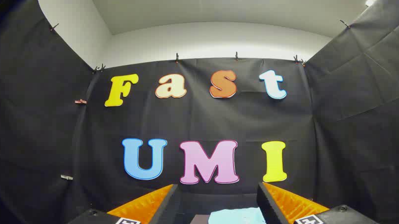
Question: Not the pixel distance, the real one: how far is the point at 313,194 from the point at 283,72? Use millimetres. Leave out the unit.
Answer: 1060

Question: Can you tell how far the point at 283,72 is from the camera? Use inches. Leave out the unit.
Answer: 43.9

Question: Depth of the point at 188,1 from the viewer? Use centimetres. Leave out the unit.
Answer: 162.5

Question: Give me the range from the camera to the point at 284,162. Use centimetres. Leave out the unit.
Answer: 83.8

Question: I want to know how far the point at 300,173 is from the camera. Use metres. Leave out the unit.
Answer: 0.788

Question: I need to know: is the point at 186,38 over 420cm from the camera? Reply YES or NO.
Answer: NO

